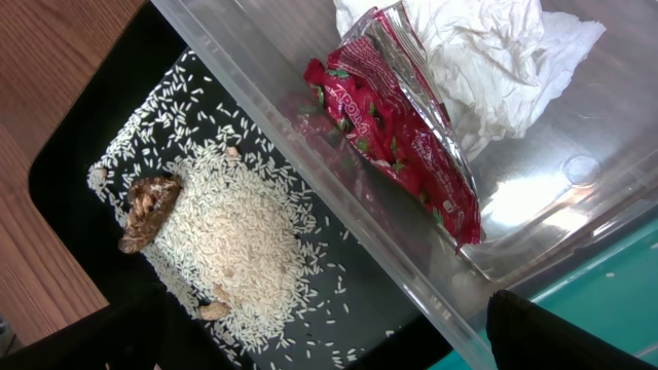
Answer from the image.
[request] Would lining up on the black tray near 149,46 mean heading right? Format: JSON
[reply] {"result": false}
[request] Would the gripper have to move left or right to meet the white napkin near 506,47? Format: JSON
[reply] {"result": "right"}
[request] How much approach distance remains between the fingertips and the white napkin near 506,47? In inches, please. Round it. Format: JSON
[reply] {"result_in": 4}
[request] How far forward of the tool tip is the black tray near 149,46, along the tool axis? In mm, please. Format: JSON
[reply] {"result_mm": 173}
